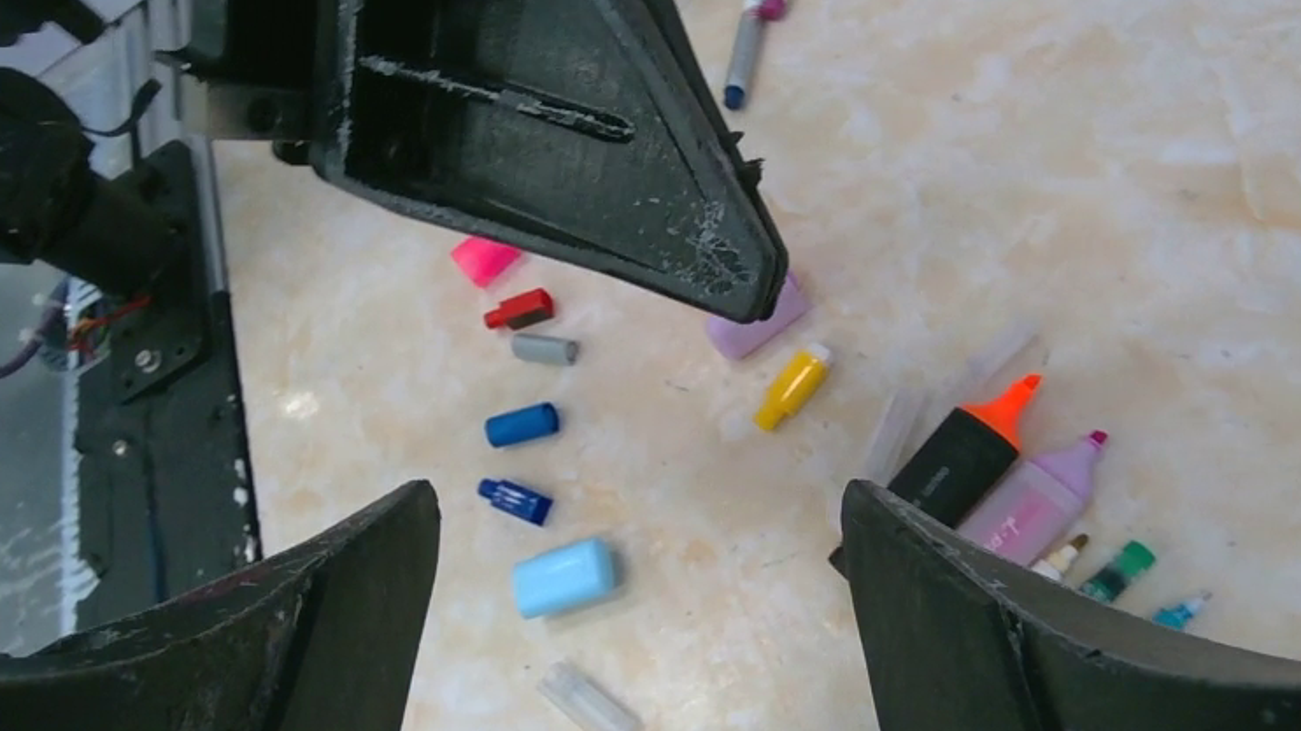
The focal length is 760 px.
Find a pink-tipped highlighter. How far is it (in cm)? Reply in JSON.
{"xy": [1030, 509], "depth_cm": 25.3}
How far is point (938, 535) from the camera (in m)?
0.112
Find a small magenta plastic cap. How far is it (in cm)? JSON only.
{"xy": [483, 263], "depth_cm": 38.4}
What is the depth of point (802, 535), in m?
0.291
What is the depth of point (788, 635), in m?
0.279
